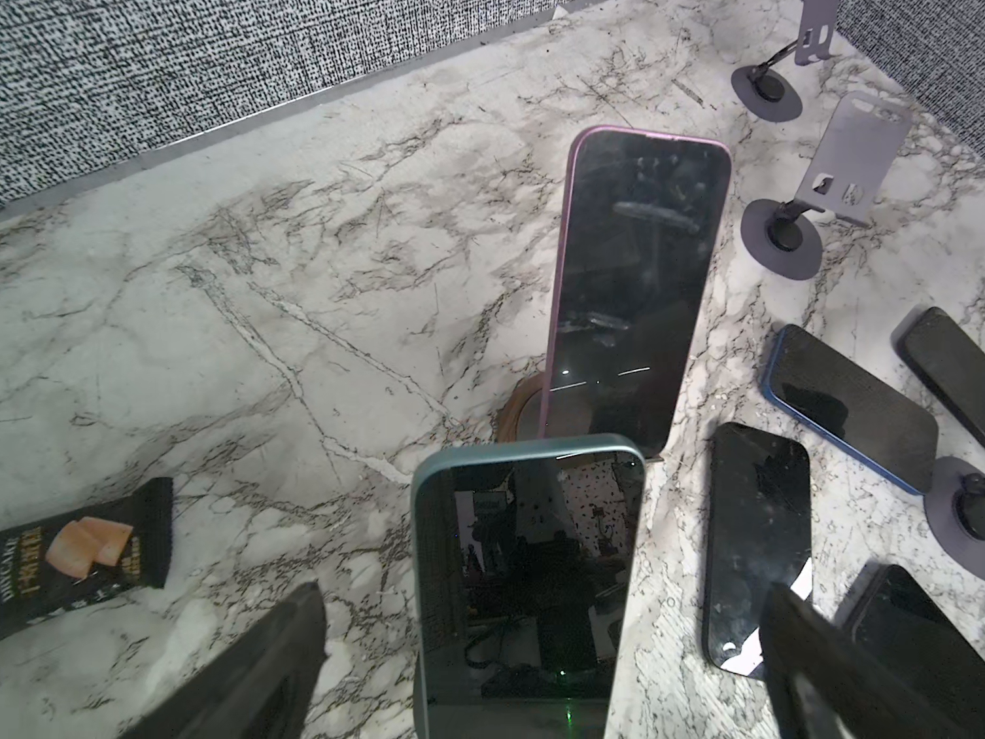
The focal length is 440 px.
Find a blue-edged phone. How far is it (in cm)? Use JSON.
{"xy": [528, 511], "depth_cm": 12.7}
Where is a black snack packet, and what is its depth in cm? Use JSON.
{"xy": [61, 563], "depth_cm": 20.4}
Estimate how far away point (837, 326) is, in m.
0.38
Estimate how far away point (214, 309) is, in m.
0.28
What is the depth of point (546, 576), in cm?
13.8
